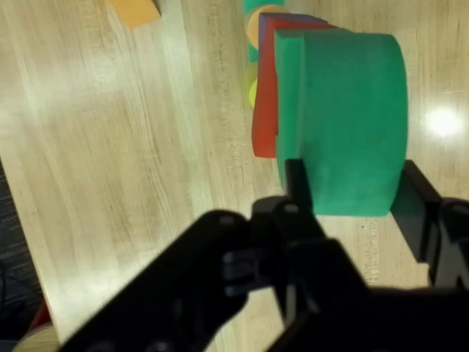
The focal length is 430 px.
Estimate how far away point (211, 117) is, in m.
0.517
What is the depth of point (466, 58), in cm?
53.2
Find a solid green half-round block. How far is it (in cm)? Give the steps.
Location: (338, 65)
Edges: (340, 29), (343, 214)
Apparent size = √((343 − 340)² + (214 − 29)²) = 185 px
Physical size ≈ 7.7 cm
Depth = focal length × physical size / apparent size = 430 × 7.7 / 185 = 17.9 cm
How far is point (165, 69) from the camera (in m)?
0.494
